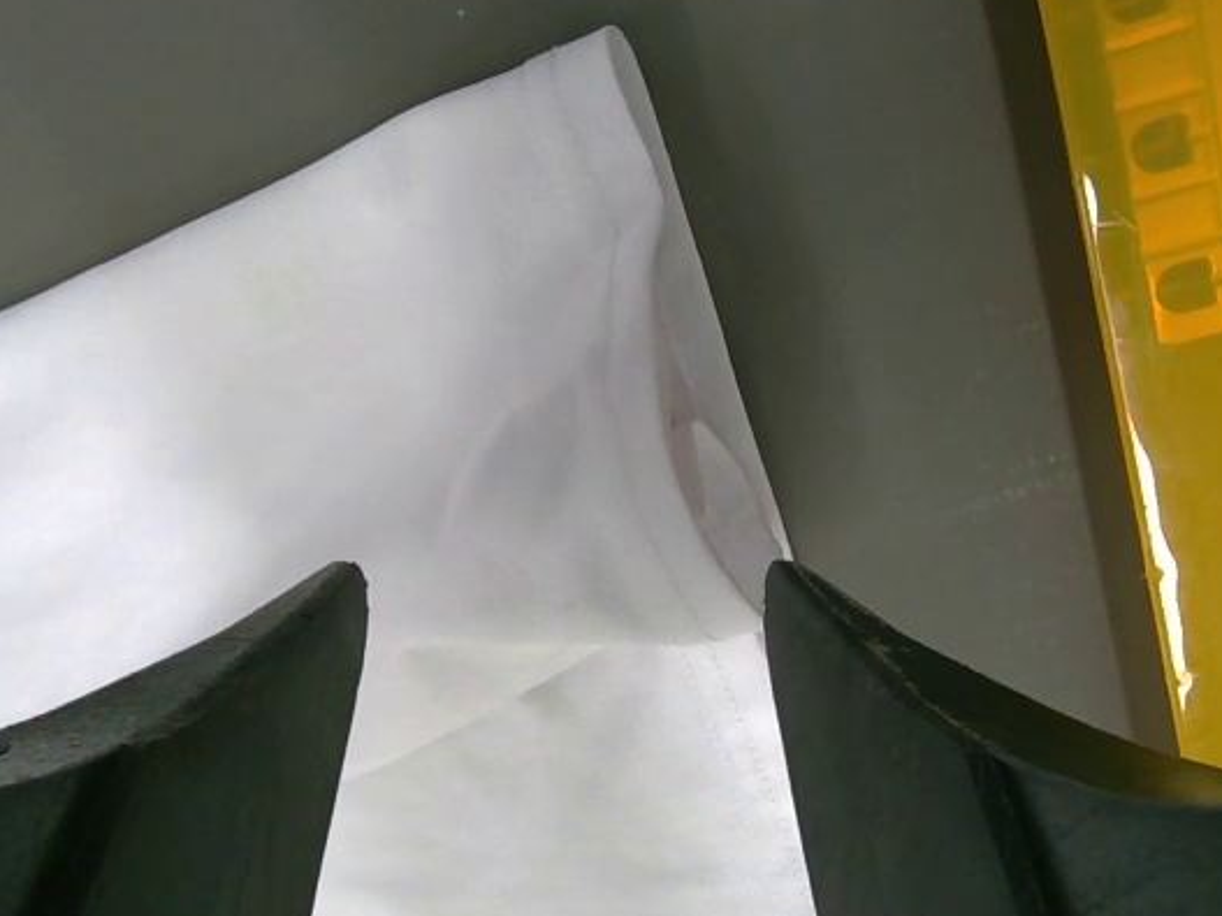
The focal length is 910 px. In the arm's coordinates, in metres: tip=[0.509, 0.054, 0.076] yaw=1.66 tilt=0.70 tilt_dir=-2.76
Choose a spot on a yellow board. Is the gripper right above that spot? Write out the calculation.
Yellow board: at (1213, 358)
Going straight down, the gripper lands at: (620, 506)
Error right in the image ≈ 0.105 m
Error up in the image ≈ 0.037 m
Image right, in the arm's axes = (cos(yaw), sin(yaw)) = (cos(1.66), sin(1.66)) = (-0.089, 0.996)
Image up, in the arm's axes = (-sin(yaw), cos(yaw)) = (-0.996, -0.089)
Move = error right × image right + error up × image up = 0.105 × (-0.089, 0.996) + 0.037 × (-0.996, -0.089) = (-0.046, 0.101) m
New position = tip + move = (0.509, 0.054) + (-0.046, 0.101) = (0.463, 0.155) m
Length of the move = √((-0.046)² + 0.101²) = 0.111 m
Lined up (within 0.02 m)? 0.111 ≥ 0.02, so no
